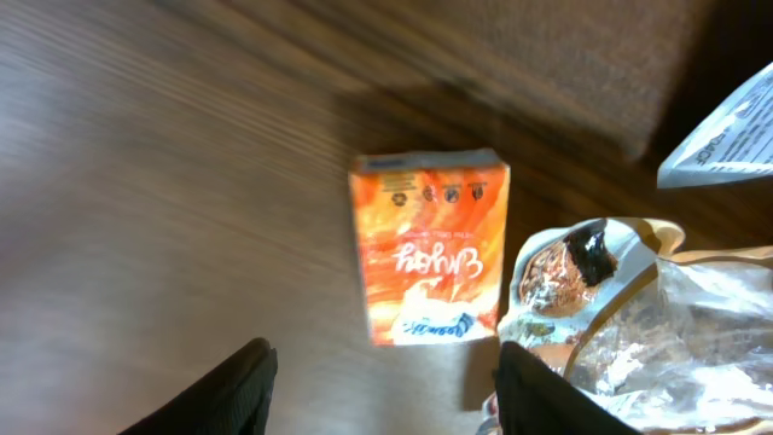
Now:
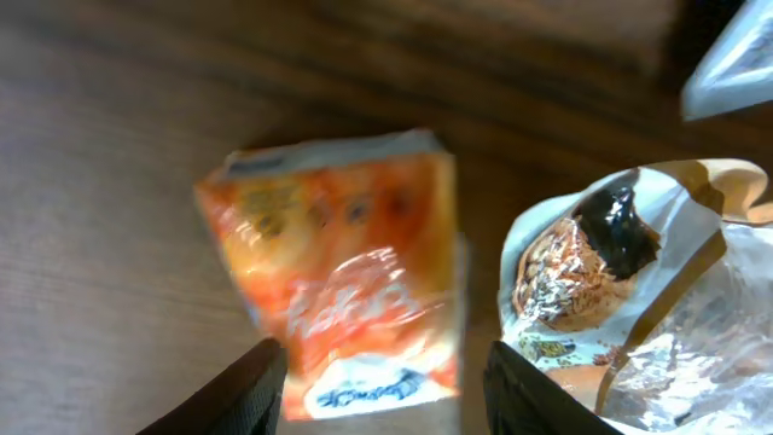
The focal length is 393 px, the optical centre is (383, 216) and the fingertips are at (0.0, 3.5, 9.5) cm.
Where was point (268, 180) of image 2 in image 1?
[399, 172]
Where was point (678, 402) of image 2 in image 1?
[617, 375]
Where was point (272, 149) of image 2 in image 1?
[390, 154]
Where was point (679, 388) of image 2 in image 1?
[619, 364]
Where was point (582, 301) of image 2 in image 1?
[563, 298]
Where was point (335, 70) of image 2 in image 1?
[440, 116]
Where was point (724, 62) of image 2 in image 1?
[683, 155]
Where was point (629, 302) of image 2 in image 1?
[593, 302]
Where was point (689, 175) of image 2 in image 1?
[639, 227]
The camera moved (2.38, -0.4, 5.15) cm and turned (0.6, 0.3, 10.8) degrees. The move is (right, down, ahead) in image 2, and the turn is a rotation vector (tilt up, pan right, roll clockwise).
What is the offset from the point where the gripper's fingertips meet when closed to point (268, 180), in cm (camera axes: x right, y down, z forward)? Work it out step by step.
Match in image 1: (399, 172)
Lens distortion: small
Corrected for the turn = (399, 172) rotated by (-0.6, -0.3, -10.8) degrees = (389, 174)
Shift in x = 389 - 268 = 121 px
Pixels from centre = 389 - 383 = 6 px
Depth = (focal length × move right - pixels from centre × move ahead) / shift = (393 × 2.38 - 6 × 5.15) / 121 = (935.34 - 30.9) / 121 = 904.44 / 121 = 7.5 cm
Right of the camera = (x - centre x) × depth / focal length = (268 - 383) × 7.5 / 393 = -2.2 cm
Down from the camera = (y - centre y) × depth / focal length = (180 - 216) × 7.5 / 393 = -0.7 cm
From the fingertips = (right, down, depth) - fingertips = (-2.2, -0.7, 7.5) - (0.0, 3.5, 9.5) = (-2.2, -4.2, -2.0) cm
Between the fingers? no
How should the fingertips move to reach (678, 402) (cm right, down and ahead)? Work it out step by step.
Match in image 1: (617, 375)
Lens distortion: small
Corrected for the turn = (617, 375) rotated by (-0.6, -0.3, -10.8) degrees = (641, 333)
Shift in y = 333 - 402 = -69 px
Pixels from centre = 333 - 216 = 117 px
Depth = (focal length × move down - pixels from centre × move ahead) / shift = (393 × (-0.4) - 117 × 5.15) / (-69) = (-157.2 - 602.55) / (-69) = -759.75 / (-69) = 11.0 cm
Right of the camera ≈ 8.4 cm
Down from the camera ≈ 5.3 cm
From the fingertips = (right, down, depth) - fingertips = (8.4, 5.3, 11.0) - (0.0, 3.5, 9.5) = (8.4, 1.8, 1.5) cm
Between the fingers? no
